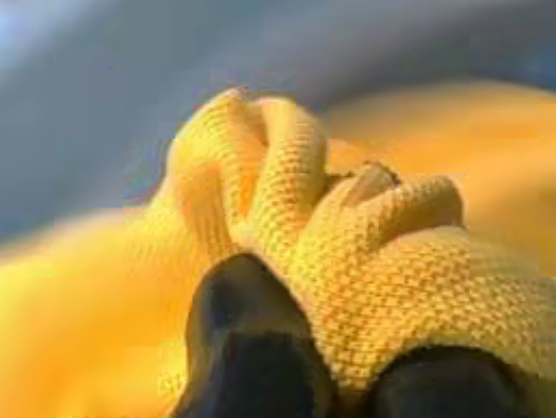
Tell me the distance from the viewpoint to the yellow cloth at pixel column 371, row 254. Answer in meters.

0.079 m

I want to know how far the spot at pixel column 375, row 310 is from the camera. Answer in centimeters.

7.4 cm

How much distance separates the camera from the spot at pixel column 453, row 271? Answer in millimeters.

76 mm

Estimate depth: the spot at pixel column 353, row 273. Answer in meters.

0.077 m

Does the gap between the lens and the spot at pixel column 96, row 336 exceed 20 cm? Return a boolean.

False

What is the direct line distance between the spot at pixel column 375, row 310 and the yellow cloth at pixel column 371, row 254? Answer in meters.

0.007 m

